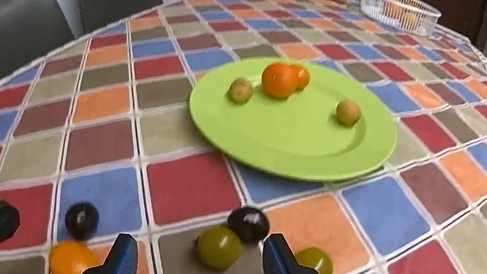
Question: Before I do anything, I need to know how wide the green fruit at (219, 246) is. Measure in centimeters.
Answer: 3 cm

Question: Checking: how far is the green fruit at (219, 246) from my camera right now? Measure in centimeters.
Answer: 18 cm

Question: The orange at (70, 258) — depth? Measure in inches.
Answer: 7 in

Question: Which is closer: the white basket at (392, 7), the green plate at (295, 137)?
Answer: the green plate

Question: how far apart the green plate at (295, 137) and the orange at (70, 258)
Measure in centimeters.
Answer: 22 cm

